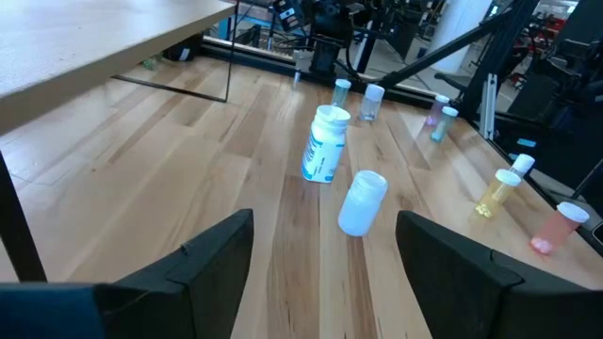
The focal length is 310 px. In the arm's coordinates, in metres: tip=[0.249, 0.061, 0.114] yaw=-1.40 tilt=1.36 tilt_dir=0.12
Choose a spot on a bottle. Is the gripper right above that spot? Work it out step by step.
Bottle: pixel (325, 145)
Spot straight below the gripper: below the image
Gap right in the image ≈ 0.031 m
Gap up in the image ≈ 0.226 m
Image right, in the arm's axes = (cos(yaw), sin(yaw)) = (cos(-1.40), sin(-1.40)) = (0.170, -0.985)
Image up, in the arm's axes = (-sin(yaw), cos(yaw)) = (0.985, 0.170)
Move = gap right * image right + gap up * image up = 0.031 * (0.170, -0.985) + 0.226 * (0.985, 0.170) = (0.228, 0.008) m
Goal = tip + move = (0.249, 0.061) + (0.228, 0.008) = (0.477, 0.069) m
Length of the move = sqrt(0.228^2 + 0.008^2) = 0.228 m
Lined up (within 0.02 m)? 0.228 >= 0.02, so no
